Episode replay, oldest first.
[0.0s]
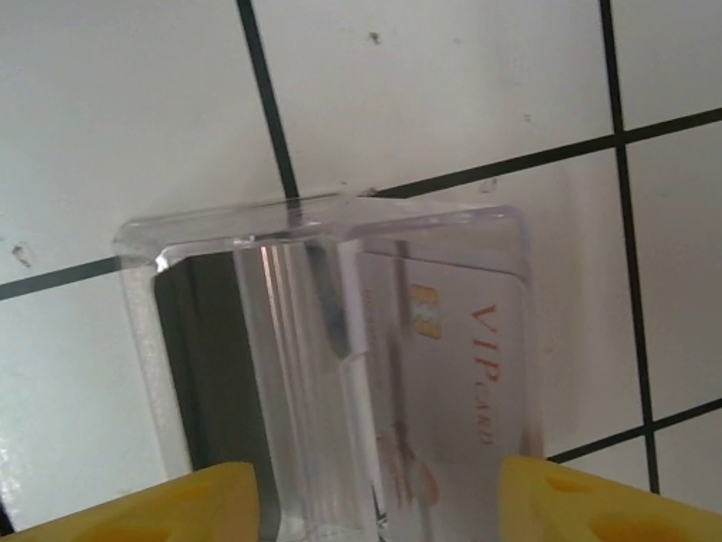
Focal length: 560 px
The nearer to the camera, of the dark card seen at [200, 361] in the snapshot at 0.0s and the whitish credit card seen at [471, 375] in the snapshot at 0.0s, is the whitish credit card.
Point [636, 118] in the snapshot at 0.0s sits 16.9 cm from the camera.
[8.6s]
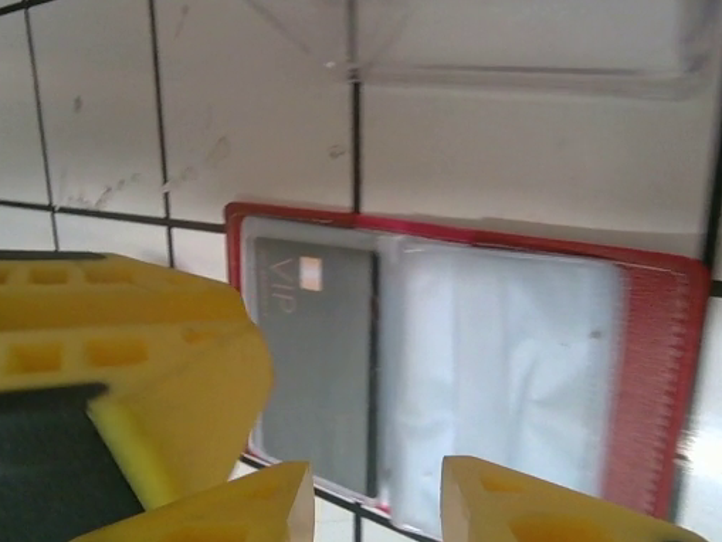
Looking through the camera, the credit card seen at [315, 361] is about 20.1 cm away.
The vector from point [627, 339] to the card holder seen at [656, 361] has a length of 0.8 cm.
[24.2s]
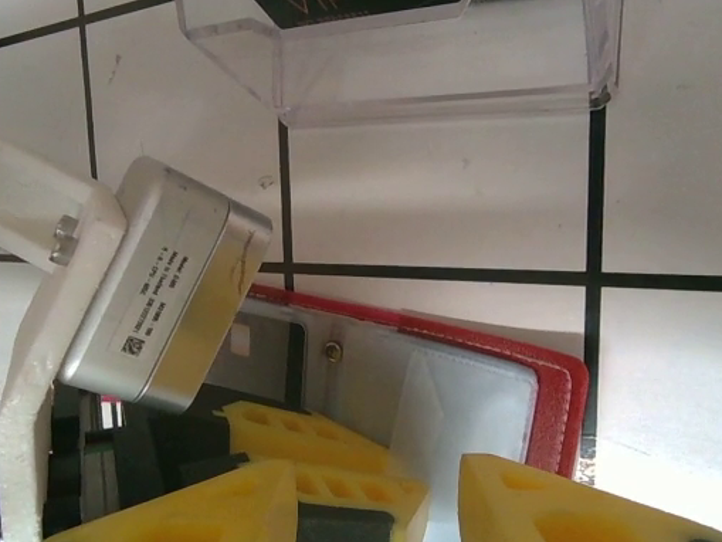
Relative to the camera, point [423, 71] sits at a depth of 16.5 cm.
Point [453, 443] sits 16.8 cm from the camera.
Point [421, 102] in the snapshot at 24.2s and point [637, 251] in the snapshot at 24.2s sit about 7.3 cm from each other.
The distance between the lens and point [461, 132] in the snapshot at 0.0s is 15.9 cm.
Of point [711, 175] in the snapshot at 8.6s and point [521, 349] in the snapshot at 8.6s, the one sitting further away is point [521, 349] in the snapshot at 8.6s.
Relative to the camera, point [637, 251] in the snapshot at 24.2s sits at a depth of 14.4 cm.
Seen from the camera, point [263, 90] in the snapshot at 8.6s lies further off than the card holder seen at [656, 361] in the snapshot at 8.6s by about 6.1 cm.
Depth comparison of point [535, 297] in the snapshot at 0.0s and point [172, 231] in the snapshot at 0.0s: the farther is point [535, 297] in the snapshot at 0.0s.
